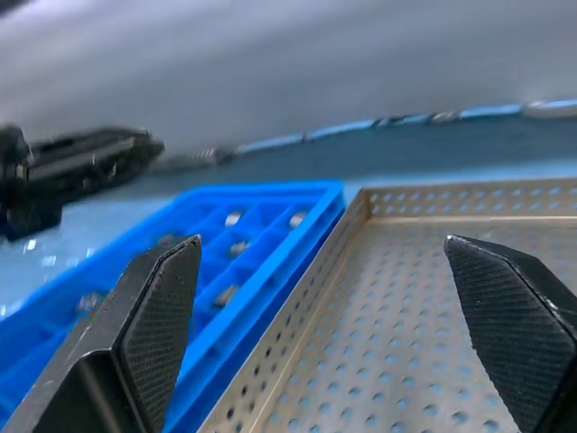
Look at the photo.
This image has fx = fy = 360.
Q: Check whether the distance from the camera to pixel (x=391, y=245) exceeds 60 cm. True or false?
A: False
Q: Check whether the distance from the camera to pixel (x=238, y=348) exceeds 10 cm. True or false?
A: True
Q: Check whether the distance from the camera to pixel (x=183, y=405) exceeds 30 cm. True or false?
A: False
